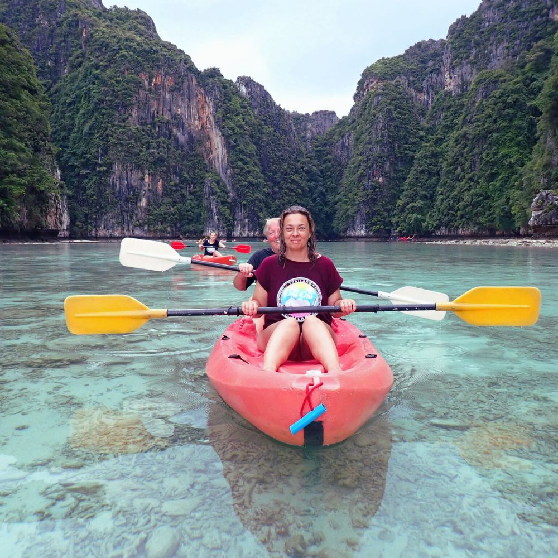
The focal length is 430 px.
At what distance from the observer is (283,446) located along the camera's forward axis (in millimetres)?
2061

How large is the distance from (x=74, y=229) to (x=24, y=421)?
195 ft

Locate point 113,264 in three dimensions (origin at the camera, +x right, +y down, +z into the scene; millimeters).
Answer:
(-5364, -461, 14070)

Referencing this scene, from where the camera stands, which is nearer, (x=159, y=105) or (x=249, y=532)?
(x=249, y=532)

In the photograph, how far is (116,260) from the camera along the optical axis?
52.4 ft

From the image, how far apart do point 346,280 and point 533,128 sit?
46.8m

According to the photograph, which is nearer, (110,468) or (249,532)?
(249,532)

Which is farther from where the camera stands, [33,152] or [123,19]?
[123,19]

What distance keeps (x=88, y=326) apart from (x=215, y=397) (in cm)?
107

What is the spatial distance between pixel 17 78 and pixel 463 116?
53723mm

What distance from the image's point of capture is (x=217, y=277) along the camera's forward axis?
34.9 ft

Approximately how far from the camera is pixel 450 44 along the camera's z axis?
70750 millimetres

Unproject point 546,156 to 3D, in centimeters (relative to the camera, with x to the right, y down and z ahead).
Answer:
(2099, -963, 3412)

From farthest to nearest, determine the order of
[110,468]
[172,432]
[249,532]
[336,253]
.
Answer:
1. [336,253]
2. [172,432]
3. [110,468]
4. [249,532]

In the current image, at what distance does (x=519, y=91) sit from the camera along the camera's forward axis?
4700cm

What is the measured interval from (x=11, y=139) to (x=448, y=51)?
67.0 meters

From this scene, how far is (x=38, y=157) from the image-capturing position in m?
36.0

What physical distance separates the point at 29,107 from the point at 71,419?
40.3 metres

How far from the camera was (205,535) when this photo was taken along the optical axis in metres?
1.49

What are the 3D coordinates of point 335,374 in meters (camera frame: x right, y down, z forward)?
(0.25, 0.42, 1.93)

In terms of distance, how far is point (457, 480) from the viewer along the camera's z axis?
1.79 meters

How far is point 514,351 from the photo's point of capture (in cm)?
384

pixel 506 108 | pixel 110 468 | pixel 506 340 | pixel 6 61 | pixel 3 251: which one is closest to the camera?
pixel 110 468
